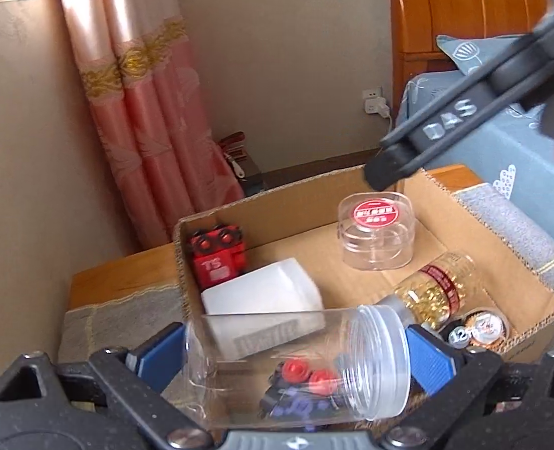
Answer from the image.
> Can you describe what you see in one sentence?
My gripper is holding a clear plastic jar over an open box of assorted items, in a room with a pink curtain and a bed.
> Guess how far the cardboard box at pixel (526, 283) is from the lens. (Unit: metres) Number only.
0.239
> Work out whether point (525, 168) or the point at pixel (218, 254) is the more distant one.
point (525, 168)
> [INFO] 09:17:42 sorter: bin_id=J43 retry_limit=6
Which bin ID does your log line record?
The bin ID recorded is J43.
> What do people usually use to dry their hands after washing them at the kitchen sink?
A hand towel
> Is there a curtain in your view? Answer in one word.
Yes
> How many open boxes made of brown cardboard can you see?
I can see one open brown cardboard box.
